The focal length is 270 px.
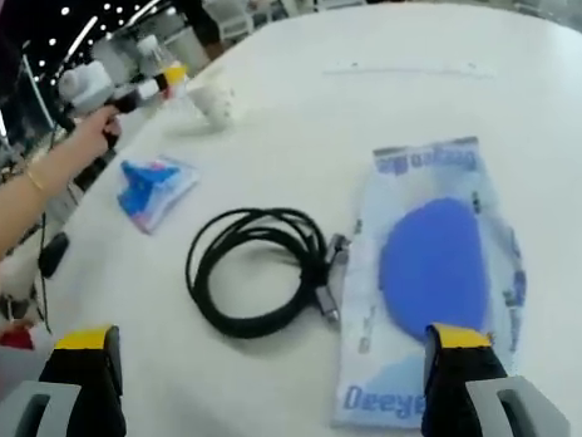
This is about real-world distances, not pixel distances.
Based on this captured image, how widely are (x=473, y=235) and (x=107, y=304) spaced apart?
1.191 ft

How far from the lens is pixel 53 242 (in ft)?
1.16

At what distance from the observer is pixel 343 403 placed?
0.12 meters

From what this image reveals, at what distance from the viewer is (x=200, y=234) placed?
8.16 inches

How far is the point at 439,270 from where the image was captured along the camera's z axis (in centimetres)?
15.0

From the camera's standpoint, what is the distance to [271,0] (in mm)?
2500

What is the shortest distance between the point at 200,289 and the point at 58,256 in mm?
393

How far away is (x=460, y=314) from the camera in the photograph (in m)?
0.13

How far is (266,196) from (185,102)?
0.26 meters

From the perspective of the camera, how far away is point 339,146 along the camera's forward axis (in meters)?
0.27

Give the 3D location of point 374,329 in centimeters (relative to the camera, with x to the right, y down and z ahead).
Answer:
(5.2, 6.8, 14.8)

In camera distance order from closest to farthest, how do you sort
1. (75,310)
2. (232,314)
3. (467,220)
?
1. (467,220)
2. (232,314)
3. (75,310)

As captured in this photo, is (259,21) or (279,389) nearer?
(279,389)

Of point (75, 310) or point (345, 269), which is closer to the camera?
point (345, 269)

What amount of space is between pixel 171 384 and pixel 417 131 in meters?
0.33

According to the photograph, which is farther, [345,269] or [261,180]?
[261,180]

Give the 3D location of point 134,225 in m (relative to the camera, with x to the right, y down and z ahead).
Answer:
(-0.211, 0.010, 0.316)

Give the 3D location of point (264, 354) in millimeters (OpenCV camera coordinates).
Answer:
(-17, 95, 167)

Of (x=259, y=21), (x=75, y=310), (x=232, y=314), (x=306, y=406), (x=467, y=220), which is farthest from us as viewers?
(x=259, y=21)

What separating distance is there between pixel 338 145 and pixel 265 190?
3.56 inches

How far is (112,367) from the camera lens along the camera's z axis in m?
0.07

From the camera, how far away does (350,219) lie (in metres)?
0.21

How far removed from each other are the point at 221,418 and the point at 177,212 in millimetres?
231
